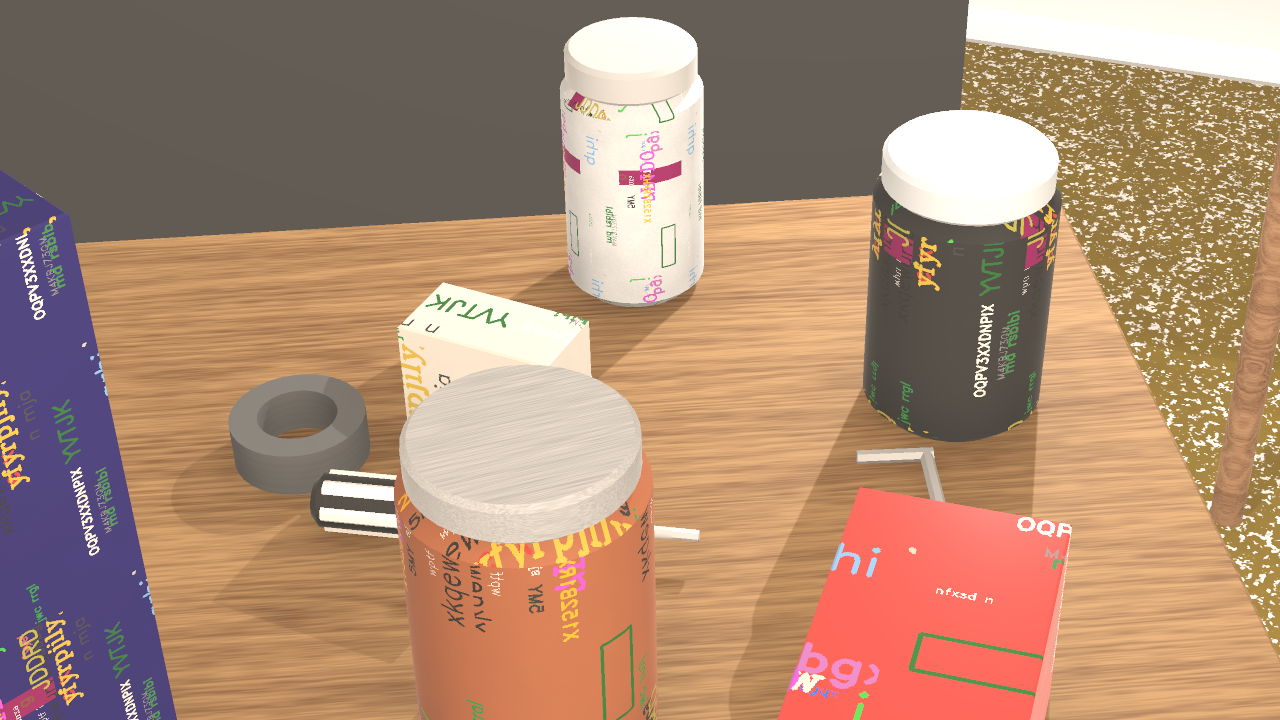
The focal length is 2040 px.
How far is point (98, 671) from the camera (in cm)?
63.1
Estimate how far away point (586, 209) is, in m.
0.877
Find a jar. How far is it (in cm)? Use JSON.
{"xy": [528, 549], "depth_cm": 60.4}
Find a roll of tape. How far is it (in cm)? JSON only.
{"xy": [290, 413], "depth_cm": 83.2}
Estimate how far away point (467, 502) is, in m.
0.598
